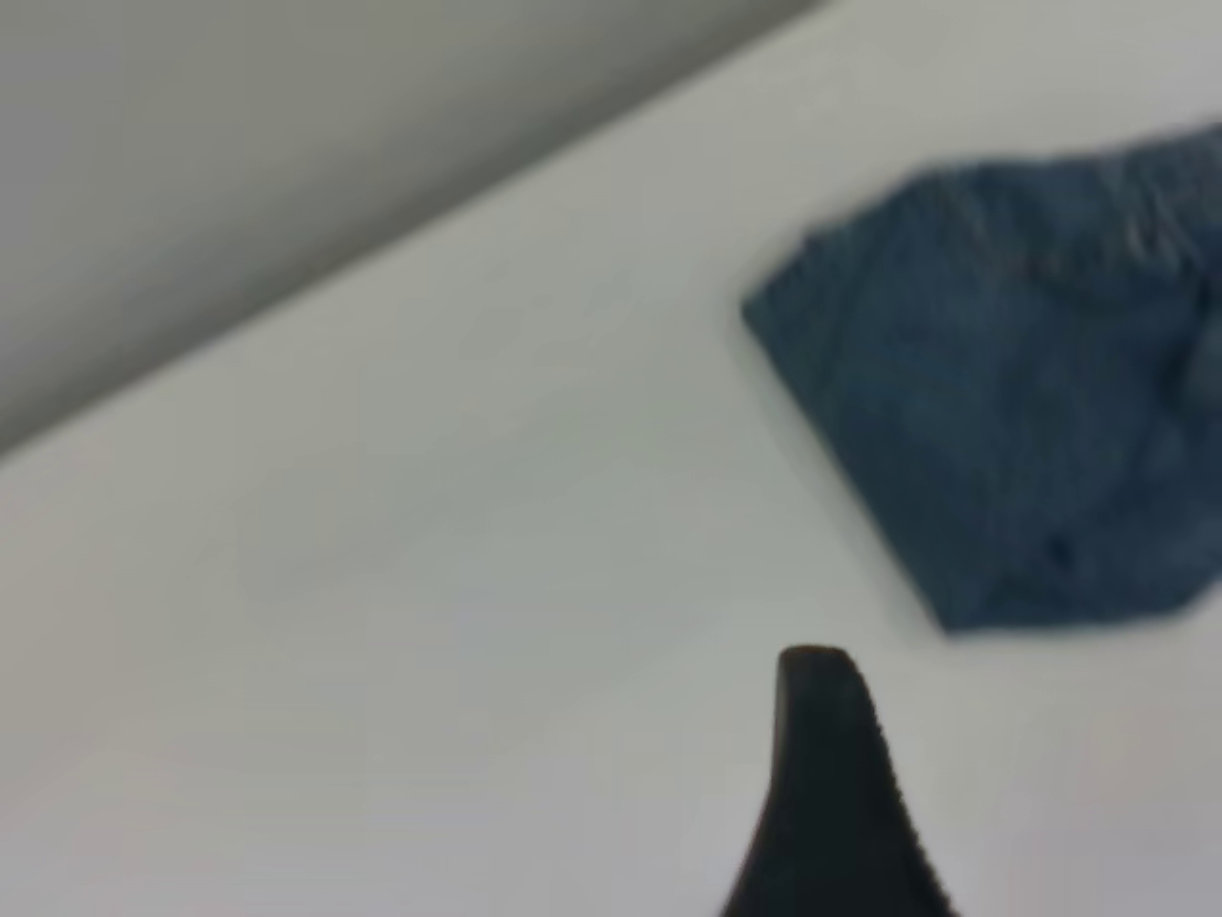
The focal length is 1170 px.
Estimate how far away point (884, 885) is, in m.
0.083
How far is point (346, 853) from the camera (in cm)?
57.5
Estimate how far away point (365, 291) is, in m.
0.693
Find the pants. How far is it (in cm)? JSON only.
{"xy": [1012, 442], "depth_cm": 56.6}
